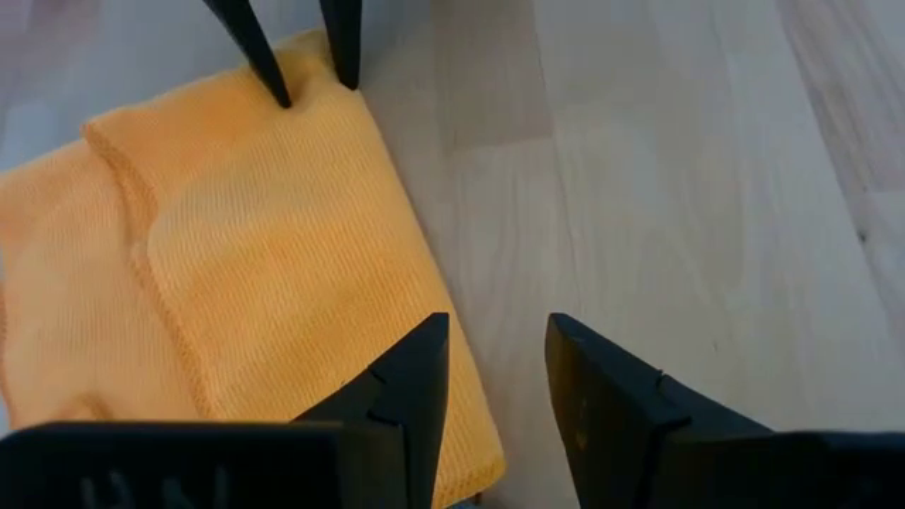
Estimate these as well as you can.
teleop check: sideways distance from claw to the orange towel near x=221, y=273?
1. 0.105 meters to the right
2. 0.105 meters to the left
2
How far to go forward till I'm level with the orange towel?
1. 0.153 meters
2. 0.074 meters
2
